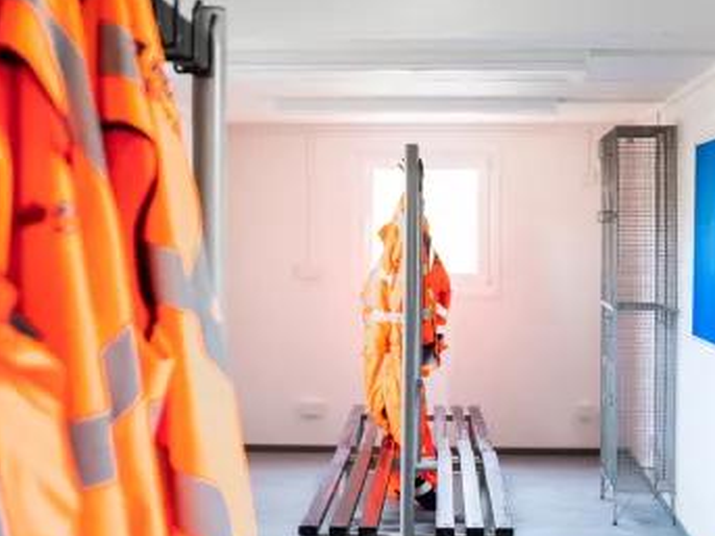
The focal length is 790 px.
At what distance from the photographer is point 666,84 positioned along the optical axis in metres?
3.94

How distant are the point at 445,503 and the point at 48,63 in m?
3.00

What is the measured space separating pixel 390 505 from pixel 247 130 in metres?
2.94

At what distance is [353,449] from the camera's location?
4242mm

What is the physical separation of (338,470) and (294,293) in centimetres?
216

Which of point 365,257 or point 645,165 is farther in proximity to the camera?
point 365,257

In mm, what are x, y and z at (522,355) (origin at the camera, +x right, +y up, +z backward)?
(1210, -641, -5704)

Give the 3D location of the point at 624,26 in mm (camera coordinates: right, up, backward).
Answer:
(970, 878, -2789)

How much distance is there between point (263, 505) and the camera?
15.5 feet

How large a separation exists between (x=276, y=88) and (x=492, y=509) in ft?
8.05

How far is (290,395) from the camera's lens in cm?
588

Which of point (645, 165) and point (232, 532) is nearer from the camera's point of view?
point (232, 532)

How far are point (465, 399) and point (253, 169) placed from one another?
7.50 feet

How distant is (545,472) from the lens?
526 cm

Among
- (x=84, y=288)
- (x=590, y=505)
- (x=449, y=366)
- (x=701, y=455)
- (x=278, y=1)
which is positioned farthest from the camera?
(x=449, y=366)

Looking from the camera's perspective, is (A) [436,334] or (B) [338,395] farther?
(B) [338,395]

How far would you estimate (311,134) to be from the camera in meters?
5.78

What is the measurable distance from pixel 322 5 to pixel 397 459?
244 cm

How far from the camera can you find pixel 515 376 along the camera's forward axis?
5.72 metres

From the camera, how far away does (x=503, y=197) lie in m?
5.68

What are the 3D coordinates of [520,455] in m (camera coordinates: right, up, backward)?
(1.19, -1.37, -5.68)

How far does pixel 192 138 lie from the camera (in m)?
1.14

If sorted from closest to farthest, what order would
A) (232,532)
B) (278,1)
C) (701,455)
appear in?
(232,532)
(278,1)
(701,455)
